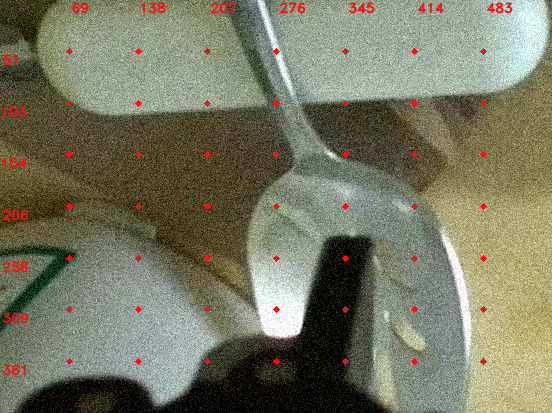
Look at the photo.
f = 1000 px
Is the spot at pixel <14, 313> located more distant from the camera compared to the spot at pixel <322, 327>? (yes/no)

yes

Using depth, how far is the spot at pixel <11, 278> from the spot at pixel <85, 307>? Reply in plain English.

My estimate is 0.021 m.

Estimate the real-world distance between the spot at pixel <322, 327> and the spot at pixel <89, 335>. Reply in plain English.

I'd say 0.116 m.

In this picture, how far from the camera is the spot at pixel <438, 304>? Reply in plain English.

It's 0.218 m away.

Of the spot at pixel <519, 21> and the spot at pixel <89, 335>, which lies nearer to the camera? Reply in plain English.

Pretty sure it's the spot at pixel <519, 21>.

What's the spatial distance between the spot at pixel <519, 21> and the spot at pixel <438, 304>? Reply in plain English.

About 0.065 m apart.

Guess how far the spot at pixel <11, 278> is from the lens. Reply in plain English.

It's 0.250 m away.

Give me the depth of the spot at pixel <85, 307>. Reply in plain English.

Maybe 0.241 m.

